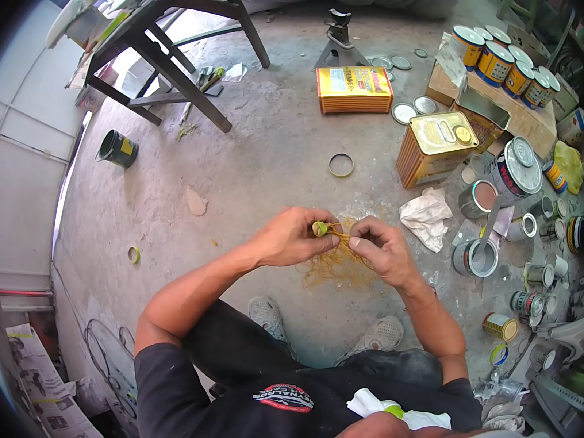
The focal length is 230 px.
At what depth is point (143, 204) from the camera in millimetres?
961

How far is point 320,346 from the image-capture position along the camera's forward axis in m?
0.64

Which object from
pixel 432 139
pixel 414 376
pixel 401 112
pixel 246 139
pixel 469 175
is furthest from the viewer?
pixel 246 139

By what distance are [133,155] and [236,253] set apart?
1.22 meters

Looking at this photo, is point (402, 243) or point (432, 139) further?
point (432, 139)

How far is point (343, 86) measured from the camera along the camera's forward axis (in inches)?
25.45

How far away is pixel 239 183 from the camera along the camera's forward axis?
807 millimetres

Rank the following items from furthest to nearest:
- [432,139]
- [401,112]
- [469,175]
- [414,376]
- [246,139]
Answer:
[246,139]
[401,112]
[469,175]
[432,139]
[414,376]

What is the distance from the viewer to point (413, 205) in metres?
0.57

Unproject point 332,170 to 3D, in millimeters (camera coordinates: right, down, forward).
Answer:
(130, -161, 716)

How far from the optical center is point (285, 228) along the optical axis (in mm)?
283

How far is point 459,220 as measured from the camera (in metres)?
0.57

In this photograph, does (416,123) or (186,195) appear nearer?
(416,123)

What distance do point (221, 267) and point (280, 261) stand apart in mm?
78

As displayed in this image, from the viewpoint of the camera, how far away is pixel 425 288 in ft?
0.93

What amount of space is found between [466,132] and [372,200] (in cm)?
35.8

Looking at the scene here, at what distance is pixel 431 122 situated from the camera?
418 millimetres

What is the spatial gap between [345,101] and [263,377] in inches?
31.77

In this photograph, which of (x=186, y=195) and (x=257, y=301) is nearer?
(x=257, y=301)

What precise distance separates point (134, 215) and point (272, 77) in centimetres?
96.4

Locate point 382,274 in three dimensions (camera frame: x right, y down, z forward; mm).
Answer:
(121, 74, 278)

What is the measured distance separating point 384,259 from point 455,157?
1.260 feet

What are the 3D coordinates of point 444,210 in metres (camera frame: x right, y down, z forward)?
(0.446, -0.027, 0.549)
